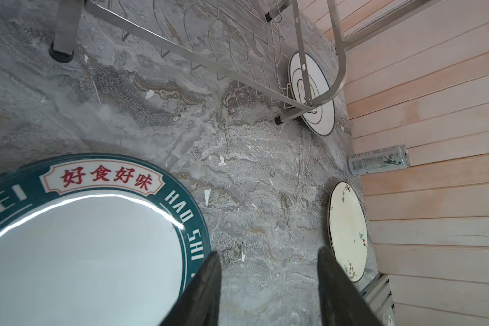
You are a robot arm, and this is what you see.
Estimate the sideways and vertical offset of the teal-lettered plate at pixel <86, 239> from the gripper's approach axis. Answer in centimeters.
left 15.2 centimeters, then down 6.8 centimeters
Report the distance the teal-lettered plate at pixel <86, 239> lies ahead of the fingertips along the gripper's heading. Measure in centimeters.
7.0 centimeters
